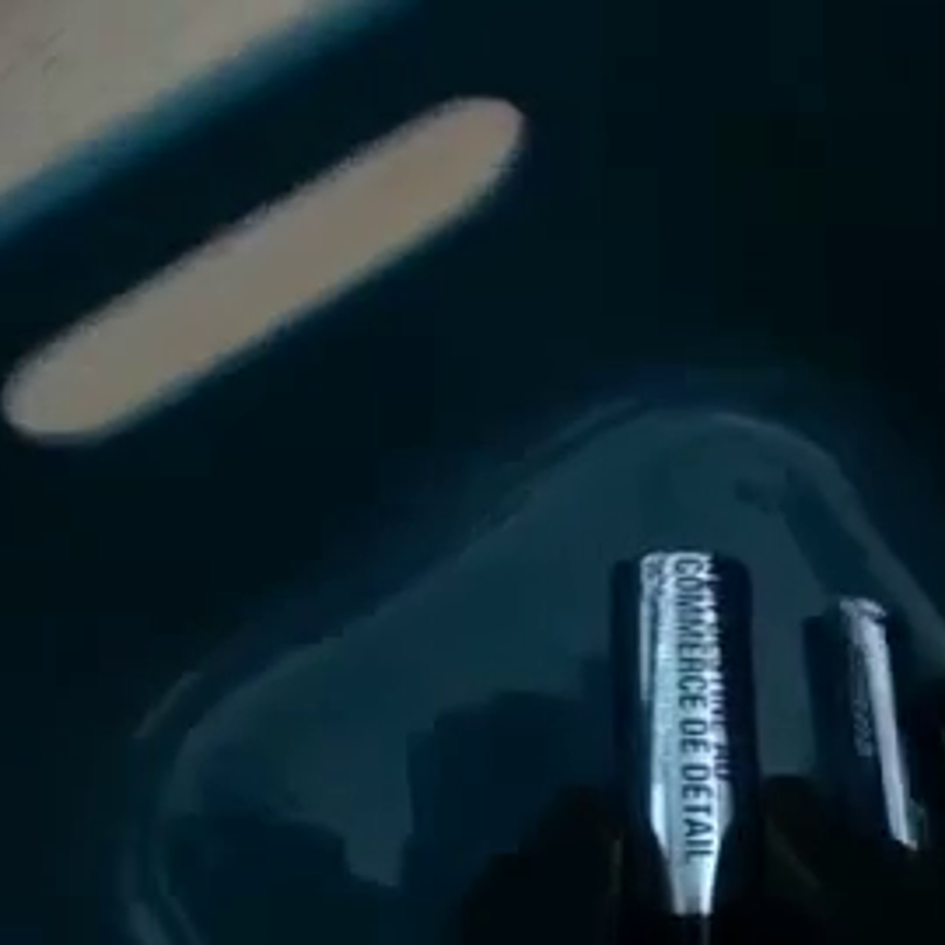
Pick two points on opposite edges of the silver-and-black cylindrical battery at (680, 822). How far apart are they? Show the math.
Actual size ≈ 1.1 cm
Endpoints: (631, 824), (761, 820)
Apparent size = √((761 - 631)² + (824 - 820)²) = 130 px
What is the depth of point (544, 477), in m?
0.15
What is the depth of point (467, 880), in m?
0.14
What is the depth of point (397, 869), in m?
0.14
